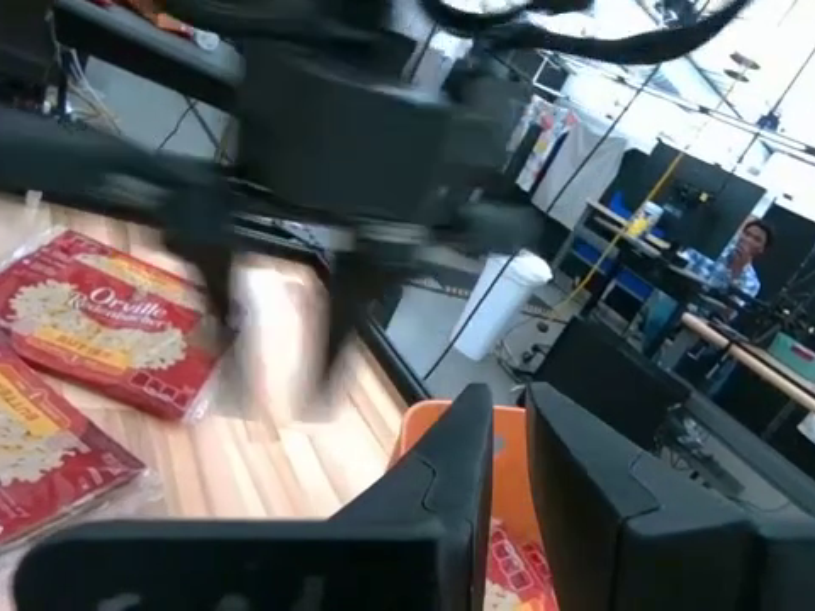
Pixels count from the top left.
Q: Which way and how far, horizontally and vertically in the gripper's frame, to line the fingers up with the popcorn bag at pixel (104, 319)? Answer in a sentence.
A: The alignment correction needed for the popcorn bag at pixel (104, 319) in the tool frame is 11.4 in to the left and 4.1 in down.
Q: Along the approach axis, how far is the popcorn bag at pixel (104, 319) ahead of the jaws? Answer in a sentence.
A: The forward distance from the fingertips along the gripper's axis to the popcorn bag at pixel (104, 319) is 11.9 in.
